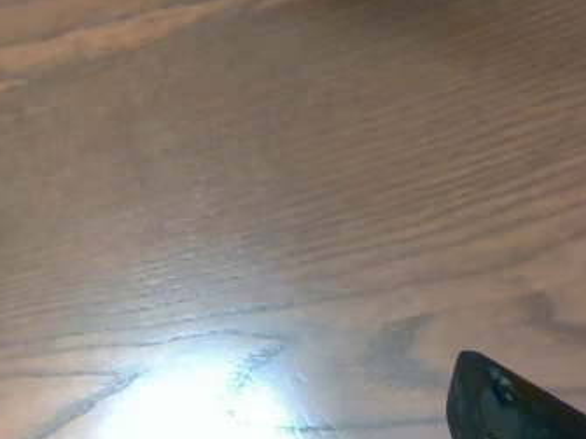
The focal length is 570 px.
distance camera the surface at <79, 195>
31.4 centimeters.

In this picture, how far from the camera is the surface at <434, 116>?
31.1 centimeters.

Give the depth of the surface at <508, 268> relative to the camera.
31.4 centimeters.

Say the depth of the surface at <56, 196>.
31.4 centimeters.

